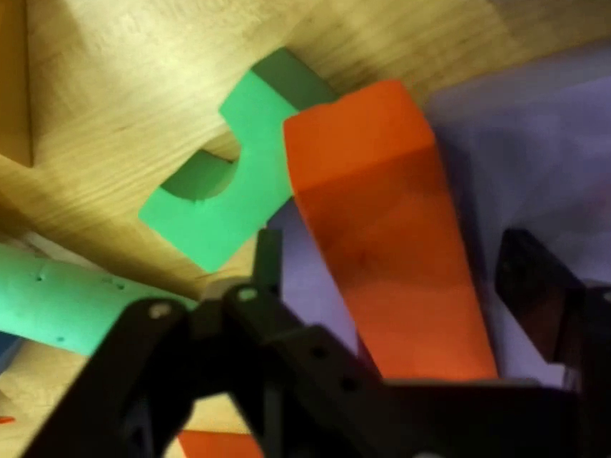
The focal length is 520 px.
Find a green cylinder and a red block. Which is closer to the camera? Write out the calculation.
Green cylinder: pixel (12, 287), depth ~ 22.4 cm
Red block: pixel (380, 186), depth ~ 12.7 cm
Depths: 12.7 < 22.4
Closer: red block
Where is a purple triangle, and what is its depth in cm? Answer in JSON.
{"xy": [569, 151], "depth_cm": 13.9}
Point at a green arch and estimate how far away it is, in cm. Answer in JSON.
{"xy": [241, 172], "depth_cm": 16.9}
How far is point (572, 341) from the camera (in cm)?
12.4
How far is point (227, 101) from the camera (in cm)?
15.8
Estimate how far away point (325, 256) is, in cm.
13.9
